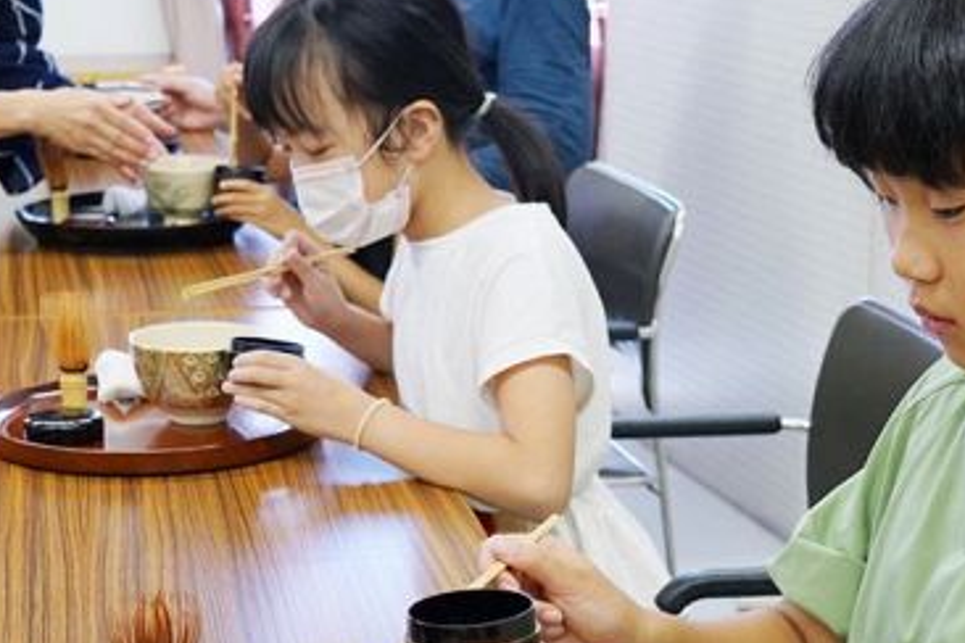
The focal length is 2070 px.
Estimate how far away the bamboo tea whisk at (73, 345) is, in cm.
198.2
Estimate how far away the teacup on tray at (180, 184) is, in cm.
289.6
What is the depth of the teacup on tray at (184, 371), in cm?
194.1
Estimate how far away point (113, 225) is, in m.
2.89
